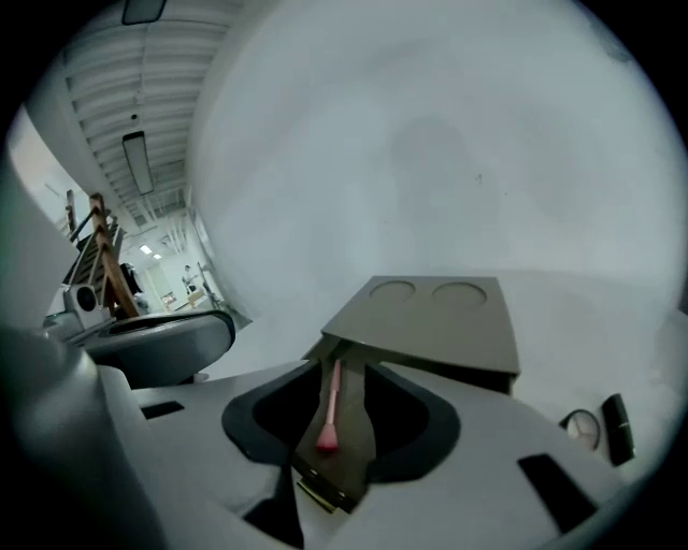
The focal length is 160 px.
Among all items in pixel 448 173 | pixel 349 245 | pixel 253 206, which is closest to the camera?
pixel 448 173

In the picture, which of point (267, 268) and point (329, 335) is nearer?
point (329, 335)

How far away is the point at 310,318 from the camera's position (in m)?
0.392

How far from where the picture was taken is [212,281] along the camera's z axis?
2816mm

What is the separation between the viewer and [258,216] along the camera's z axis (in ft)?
2.627

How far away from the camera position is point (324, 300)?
48.8 cm

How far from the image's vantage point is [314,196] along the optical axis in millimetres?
531

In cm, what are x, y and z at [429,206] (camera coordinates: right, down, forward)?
(20.6, -16.6, 34.5)

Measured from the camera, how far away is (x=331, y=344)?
236 mm

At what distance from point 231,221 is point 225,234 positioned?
12.19 inches

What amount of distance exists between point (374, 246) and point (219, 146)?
1281 mm

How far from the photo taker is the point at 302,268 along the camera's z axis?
2.481ft

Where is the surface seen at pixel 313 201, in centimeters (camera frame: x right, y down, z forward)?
(-11.0, -26.7, 54.3)

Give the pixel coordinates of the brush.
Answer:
(327, 437)

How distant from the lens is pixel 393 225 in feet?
1.376

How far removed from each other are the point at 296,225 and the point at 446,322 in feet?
2.099

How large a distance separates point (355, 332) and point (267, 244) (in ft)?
2.766

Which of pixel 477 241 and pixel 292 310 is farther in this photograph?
pixel 292 310
